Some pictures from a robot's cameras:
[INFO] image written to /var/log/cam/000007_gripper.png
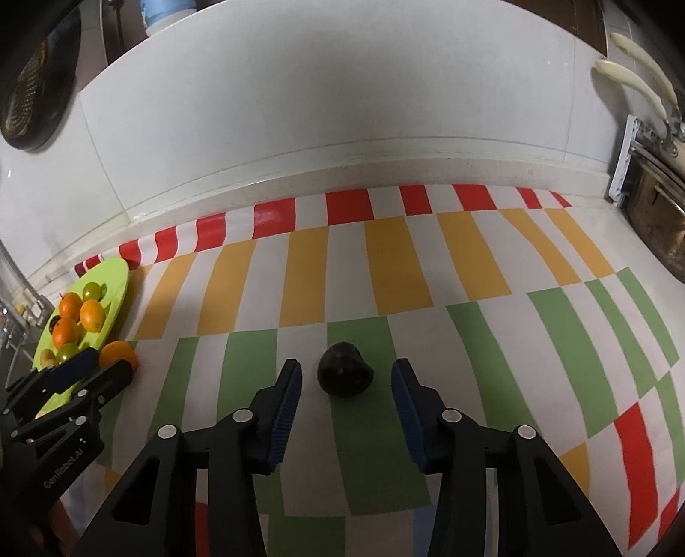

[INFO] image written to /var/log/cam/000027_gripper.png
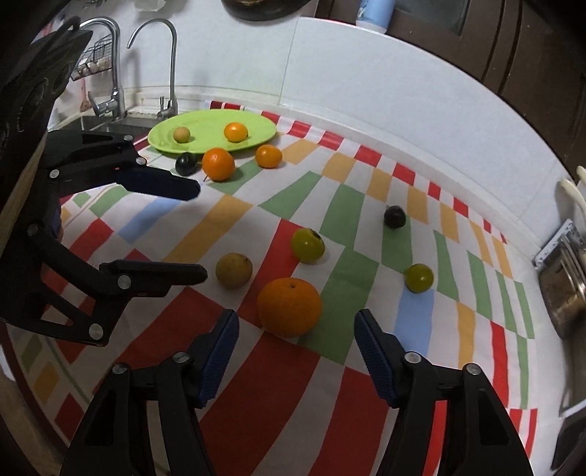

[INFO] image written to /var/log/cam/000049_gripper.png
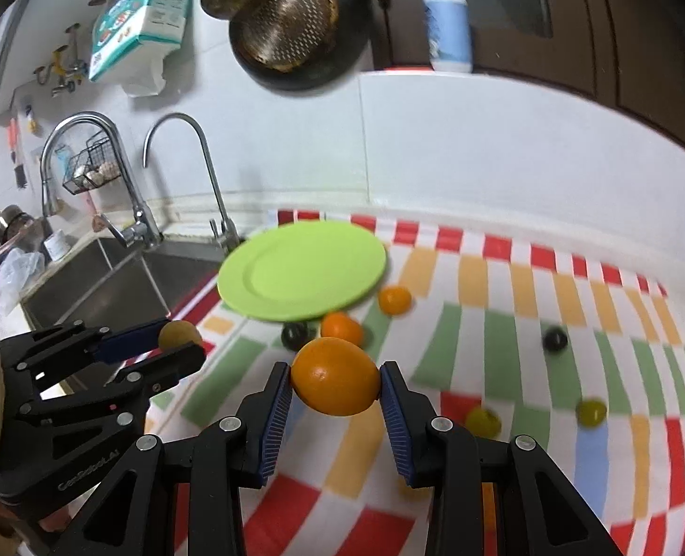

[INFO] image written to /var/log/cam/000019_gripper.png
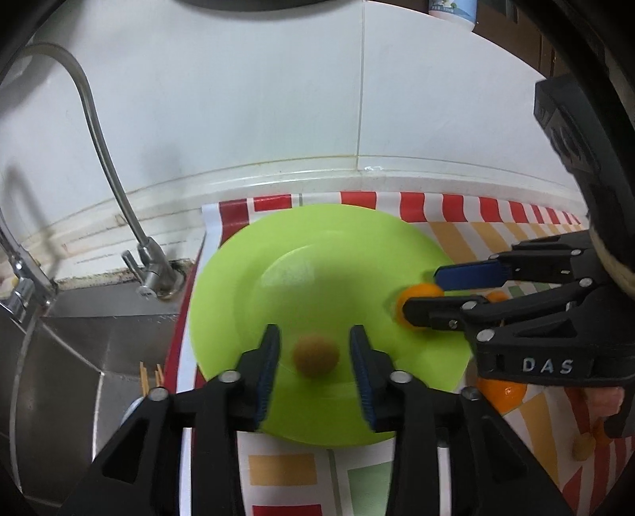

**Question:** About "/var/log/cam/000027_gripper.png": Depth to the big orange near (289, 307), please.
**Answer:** Maybe 12.8 centimeters.

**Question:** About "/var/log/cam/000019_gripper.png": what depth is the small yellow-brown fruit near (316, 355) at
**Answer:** Around 13.6 centimeters.

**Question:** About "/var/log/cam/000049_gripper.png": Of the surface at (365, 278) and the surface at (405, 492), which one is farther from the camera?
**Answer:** The surface at (365, 278) is further.

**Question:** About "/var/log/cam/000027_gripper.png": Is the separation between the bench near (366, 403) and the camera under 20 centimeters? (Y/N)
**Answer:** Y

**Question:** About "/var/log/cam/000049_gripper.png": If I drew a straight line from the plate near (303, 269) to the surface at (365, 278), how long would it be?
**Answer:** Straight line: 8.9 centimeters.

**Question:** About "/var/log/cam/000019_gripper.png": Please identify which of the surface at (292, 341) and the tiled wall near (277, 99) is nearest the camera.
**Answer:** the surface at (292, 341)

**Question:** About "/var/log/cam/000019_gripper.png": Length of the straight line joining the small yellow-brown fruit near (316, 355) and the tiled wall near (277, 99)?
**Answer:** Roughly 22.3 centimeters.

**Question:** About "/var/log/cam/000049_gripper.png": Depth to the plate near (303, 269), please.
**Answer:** It's roughly 37.0 centimeters from the lens.

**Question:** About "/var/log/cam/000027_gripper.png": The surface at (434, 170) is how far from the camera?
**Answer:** Its depth is about 34.5 centimeters.

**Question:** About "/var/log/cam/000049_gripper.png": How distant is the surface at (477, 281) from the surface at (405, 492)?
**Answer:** Best guess: 25.4 centimeters.

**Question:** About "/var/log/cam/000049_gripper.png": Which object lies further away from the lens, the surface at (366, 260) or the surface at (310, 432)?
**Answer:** It would be the surface at (366, 260).

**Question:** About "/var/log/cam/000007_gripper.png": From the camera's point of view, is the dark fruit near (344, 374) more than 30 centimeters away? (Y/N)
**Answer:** N

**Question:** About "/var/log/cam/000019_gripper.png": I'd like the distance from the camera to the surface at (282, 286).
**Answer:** 19.5 centimeters, roughly.

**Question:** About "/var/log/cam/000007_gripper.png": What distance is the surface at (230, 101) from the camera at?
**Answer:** The surface at (230, 101) sits about 17.8 centimeters away.

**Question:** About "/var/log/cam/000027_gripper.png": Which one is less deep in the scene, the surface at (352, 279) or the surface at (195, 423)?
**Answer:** The surface at (195, 423) is the nearer one.

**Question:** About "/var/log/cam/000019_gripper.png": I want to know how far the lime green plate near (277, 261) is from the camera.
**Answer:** The lime green plate near (277, 261) sits about 21.2 centimeters away.

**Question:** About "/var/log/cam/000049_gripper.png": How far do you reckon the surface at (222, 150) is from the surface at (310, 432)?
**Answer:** Straight line: 49.3 centimeters.

